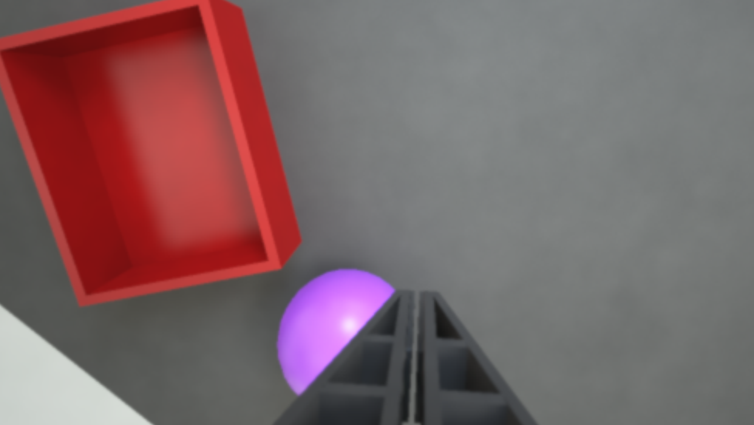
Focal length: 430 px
**Which way must you shift to be aligned with the ball seen at column 326, row 322: left or right? Tell me briefly.**
Confirmed: left.

**What's the sideways correction so the jaws line up with the surface at column 569, row 85? Reply in plain English.**
7.7 centimeters to the right to line up with the surface at column 569, row 85.

**What's the remaining forward stroke to the tray seen at column 150, row 146? Tell me briefly.**
13.6 centimeters.

